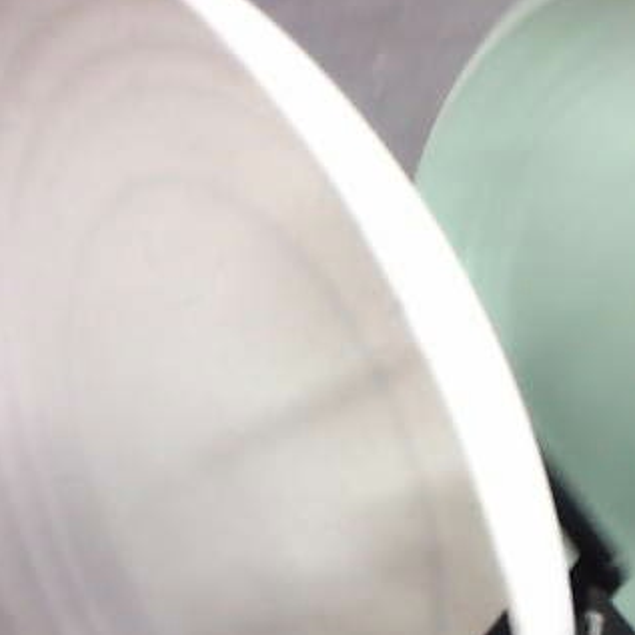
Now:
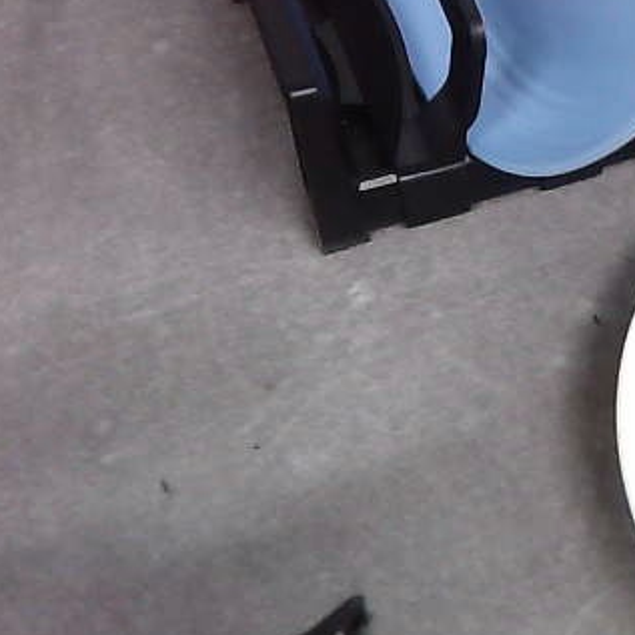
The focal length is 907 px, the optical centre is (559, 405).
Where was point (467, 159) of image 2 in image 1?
out of view
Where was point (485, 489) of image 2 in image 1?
out of view
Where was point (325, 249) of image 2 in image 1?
out of view
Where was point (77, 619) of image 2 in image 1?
out of view
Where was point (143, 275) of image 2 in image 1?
out of view
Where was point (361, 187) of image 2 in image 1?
out of view
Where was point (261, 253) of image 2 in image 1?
out of view
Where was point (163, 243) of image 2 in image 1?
out of view
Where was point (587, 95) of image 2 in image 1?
out of view
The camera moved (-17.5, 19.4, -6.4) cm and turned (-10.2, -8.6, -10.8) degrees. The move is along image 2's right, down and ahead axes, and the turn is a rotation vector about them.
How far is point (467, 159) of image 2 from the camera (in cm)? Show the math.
In image 1: out of view, so can't triangulate
Estimated depth ≈ 30.0 cm
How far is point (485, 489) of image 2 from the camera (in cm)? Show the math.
In image 1: out of view, so can't triangulate
Estimated depth ≈ 29.0 cm
